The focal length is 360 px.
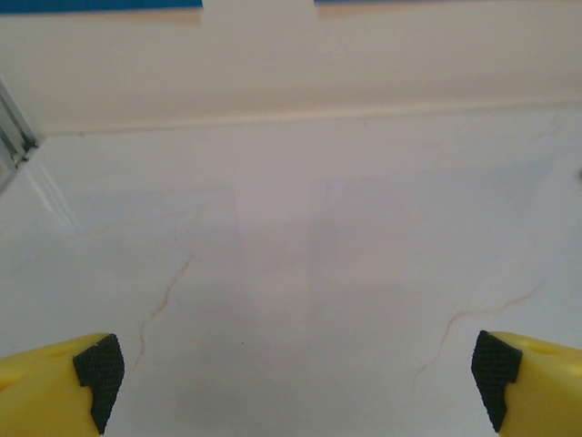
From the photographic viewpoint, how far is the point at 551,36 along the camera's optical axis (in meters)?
0.447

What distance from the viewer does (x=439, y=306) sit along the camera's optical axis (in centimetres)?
26.3

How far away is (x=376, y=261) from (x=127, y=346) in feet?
0.647

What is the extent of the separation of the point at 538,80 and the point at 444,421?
0.481m

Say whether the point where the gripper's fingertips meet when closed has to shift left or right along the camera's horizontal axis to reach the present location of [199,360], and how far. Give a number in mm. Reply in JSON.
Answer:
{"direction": "left", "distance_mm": 63}

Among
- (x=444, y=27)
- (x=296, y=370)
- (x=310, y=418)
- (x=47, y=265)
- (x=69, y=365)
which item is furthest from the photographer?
(x=444, y=27)

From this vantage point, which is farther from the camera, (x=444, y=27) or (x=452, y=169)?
(x=444, y=27)

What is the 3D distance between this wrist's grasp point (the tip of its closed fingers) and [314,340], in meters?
0.161

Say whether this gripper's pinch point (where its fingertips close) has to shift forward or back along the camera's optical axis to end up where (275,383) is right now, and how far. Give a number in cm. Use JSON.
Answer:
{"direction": "forward", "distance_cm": 13.2}

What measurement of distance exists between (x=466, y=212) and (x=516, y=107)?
243 mm

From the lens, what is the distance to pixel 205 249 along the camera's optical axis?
307mm

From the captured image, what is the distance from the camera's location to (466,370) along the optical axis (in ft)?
0.751

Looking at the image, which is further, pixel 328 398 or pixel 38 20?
pixel 38 20

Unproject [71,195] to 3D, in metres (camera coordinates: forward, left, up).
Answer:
(0.364, 0.226, 0.023)

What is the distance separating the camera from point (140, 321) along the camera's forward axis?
25.9 centimetres

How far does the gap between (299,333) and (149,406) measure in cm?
10.4

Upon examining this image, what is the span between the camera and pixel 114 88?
437mm

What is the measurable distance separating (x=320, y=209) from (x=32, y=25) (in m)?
0.370

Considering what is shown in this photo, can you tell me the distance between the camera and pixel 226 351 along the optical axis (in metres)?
0.242

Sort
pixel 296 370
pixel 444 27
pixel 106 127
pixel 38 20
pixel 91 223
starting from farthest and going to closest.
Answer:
pixel 106 127, pixel 444 27, pixel 38 20, pixel 91 223, pixel 296 370

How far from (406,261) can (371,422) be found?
12.9 centimetres

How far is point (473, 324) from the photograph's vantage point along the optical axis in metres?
0.252

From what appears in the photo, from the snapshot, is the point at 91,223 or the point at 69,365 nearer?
the point at 69,365

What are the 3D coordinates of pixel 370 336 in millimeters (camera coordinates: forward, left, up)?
(248, -55, -82)

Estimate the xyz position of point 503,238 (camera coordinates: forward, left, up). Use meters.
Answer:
(0.309, -0.185, -0.017)

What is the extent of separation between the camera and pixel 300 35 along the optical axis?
1.371 ft

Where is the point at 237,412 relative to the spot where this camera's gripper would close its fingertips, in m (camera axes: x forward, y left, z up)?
(0.121, 0.034, -0.082)
